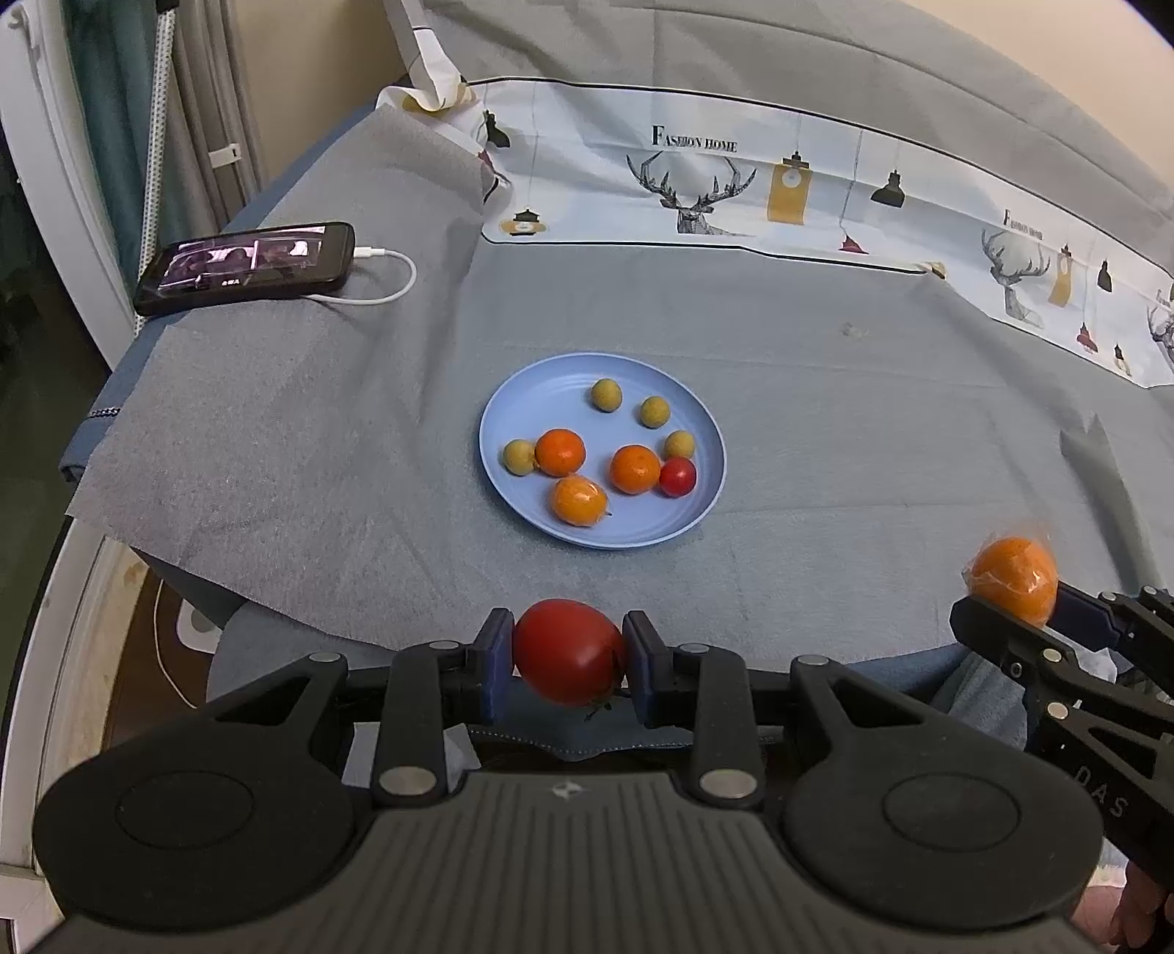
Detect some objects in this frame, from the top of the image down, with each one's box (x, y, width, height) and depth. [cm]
1. black smartphone: [134, 222, 221, 95]; 31.0 cm
2. light blue plate: [479, 353, 247, 197]; 47.1 cm
3. small yellow-green fruit: [591, 378, 31, 35]; 46.5 cm
4. small yellow-green fruit: [640, 396, 31, 33]; 46.1 cm
5. small orange fruit: [535, 429, 51, 49]; 41.3 cm
6. small yellow-green fruit: [663, 430, 32, 29]; 44.0 cm
7. small yellow-green fruit: [503, 439, 33, 37]; 41.4 cm
8. small orange fruit: [609, 445, 51, 50]; 41.0 cm
9. small red tomato: [659, 457, 38, 41]; 41.6 cm
10. small orange fruit: [550, 474, 58, 53]; 38.9 cm

